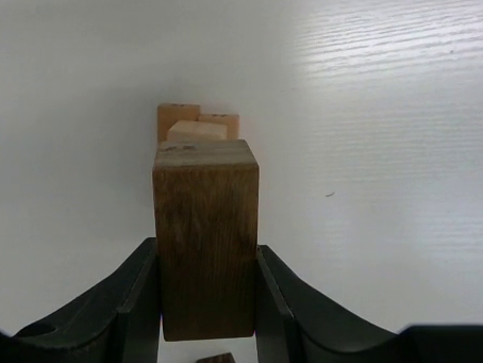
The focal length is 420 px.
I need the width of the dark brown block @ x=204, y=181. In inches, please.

1.1 in

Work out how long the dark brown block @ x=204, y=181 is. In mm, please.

64 mm

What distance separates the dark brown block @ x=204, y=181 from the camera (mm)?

118 mm

